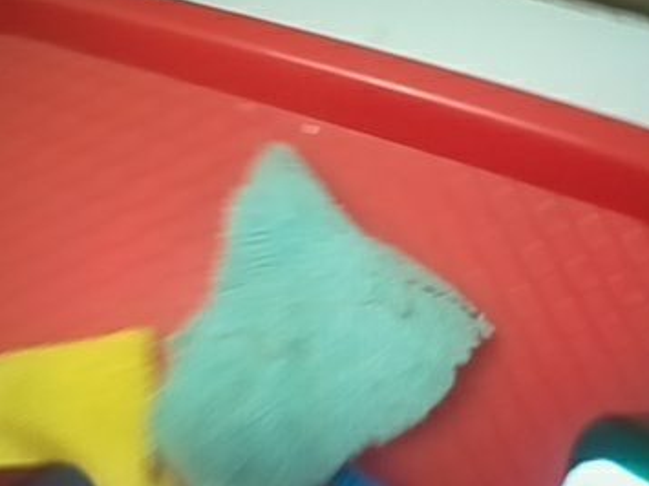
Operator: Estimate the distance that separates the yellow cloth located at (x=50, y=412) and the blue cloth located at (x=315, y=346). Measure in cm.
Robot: Roughly 7.8 centimetres.
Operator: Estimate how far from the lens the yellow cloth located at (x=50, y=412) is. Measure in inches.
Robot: Roughly 6.0 inches from the viewpoint.
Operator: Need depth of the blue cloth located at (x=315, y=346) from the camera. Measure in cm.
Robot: About 12.5 centimetres from the camera.
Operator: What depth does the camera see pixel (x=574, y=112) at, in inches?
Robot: That's 5.9 inches.
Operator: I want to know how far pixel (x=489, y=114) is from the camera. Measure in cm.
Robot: 15.4 centimetres.
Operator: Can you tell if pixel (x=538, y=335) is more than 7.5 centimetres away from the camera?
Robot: Yes.
